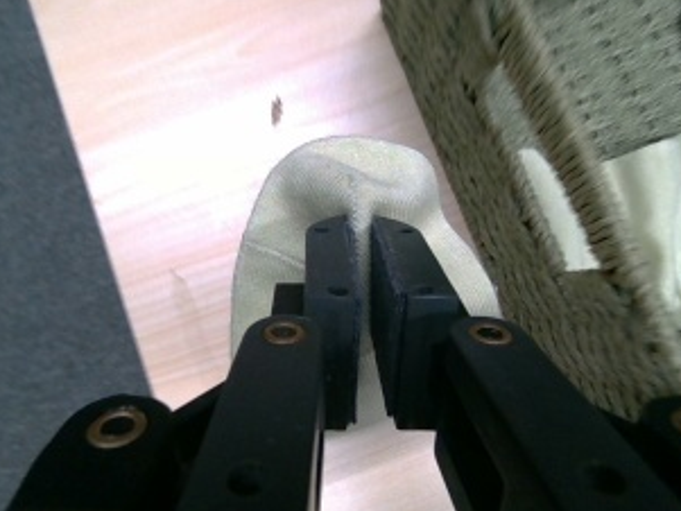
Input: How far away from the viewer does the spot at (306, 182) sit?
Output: Roughly 14 cm.
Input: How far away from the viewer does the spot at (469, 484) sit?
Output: Roughly 7 cm.
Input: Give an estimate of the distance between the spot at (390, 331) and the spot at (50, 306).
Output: Roughly 97 cm.
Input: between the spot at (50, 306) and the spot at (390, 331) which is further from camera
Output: The spot at (50, 306).
